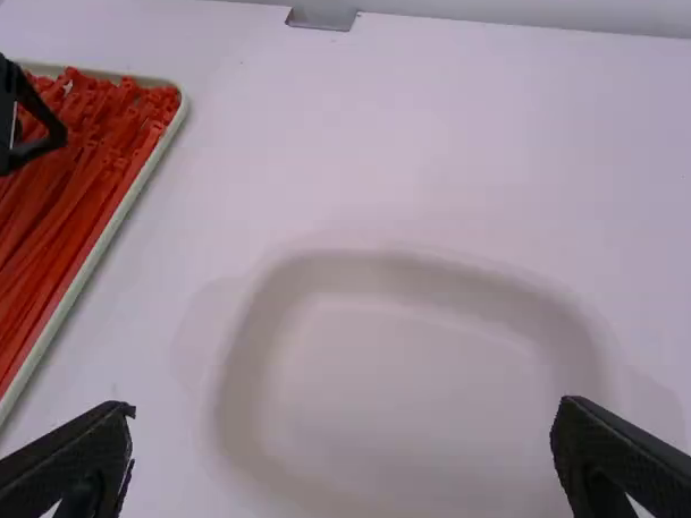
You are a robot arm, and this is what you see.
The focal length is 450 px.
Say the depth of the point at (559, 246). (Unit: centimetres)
28.3 cm
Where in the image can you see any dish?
(409, 368)
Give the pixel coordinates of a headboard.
I don't see a headboard.
